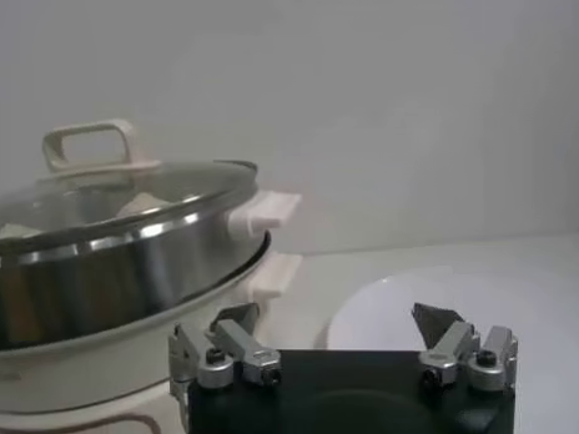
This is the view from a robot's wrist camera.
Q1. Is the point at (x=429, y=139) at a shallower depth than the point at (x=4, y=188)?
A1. Yes

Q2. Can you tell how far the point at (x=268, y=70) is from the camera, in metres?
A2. 0.690 m

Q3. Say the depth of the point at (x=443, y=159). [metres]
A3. 0.704 m

